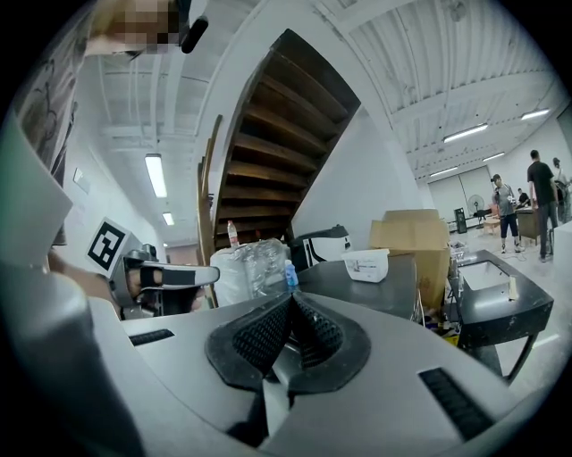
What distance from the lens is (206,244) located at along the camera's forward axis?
147.5 centimetres

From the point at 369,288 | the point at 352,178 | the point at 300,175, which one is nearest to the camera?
the point at 369,288

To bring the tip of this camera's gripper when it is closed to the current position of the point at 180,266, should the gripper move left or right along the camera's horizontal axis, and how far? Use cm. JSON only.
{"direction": "left", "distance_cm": 13.4}

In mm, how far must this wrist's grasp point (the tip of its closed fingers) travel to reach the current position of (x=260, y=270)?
873

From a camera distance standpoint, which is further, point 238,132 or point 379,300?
point 238,132

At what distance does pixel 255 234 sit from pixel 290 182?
89.3 centimetres

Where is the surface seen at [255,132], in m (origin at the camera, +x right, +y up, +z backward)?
(-0.338, 0.875, -1.071)

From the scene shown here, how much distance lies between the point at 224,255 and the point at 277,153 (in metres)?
1.089

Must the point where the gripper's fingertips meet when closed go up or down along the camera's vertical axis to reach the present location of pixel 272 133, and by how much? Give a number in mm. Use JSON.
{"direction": "up", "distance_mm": 954}

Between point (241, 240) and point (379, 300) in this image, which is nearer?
point (379, 300)

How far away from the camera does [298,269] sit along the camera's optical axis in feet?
4.899

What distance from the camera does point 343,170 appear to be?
1.552 metres

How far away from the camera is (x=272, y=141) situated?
1242 millimetres

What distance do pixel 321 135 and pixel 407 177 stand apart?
1.212 m

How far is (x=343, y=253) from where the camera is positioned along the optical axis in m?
1.309

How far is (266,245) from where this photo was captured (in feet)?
3.290

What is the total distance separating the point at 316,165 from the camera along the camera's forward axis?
1.709 metres

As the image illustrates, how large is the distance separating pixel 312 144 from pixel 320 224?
3.454 ft

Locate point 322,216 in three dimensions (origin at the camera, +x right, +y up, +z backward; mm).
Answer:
(425, 148, -1841)

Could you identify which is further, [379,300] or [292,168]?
[292,168]

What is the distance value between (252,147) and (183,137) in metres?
1.099

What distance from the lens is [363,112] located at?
1.254 meters

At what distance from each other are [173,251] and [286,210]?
16.581 feet

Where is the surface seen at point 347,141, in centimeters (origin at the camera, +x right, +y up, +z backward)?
(69.5, 107.6, -145.1)

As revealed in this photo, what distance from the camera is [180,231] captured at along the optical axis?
3.976m

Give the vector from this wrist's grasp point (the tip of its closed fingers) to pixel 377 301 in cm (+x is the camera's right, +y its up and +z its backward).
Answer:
(21.5, -12.8, -16.3)

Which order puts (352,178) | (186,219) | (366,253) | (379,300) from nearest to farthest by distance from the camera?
1. (379,300)
2. (366,253)
3. (352,178)
4. (186,219)
